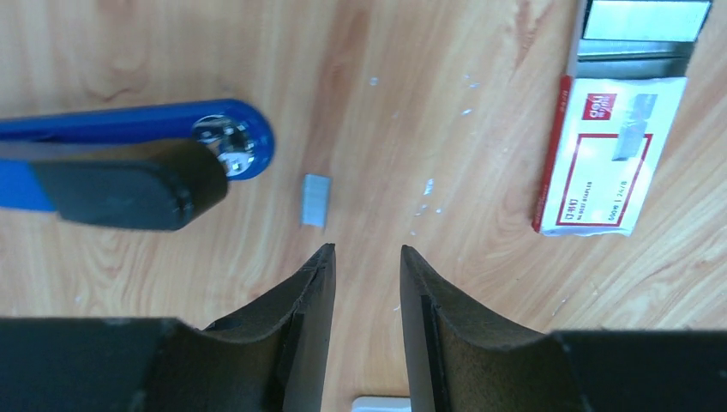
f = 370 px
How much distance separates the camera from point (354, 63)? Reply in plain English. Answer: I'd estimate 0.149 meters.
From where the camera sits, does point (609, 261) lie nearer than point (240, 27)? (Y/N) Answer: N.
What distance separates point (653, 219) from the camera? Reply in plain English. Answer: About 0.169 meters.
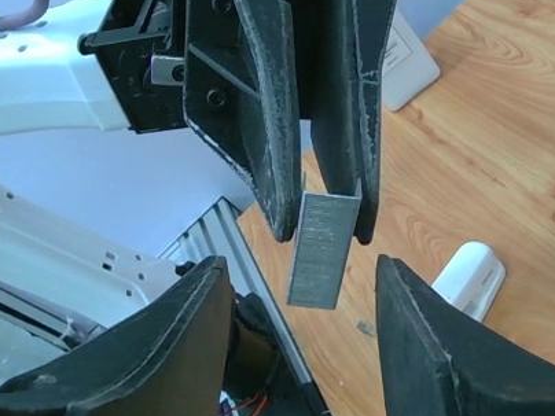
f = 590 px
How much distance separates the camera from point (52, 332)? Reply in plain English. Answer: I'd estimate 0.824 meters.
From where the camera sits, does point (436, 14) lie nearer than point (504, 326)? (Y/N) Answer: N.
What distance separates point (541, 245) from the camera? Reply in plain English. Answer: About 0.475 meters.
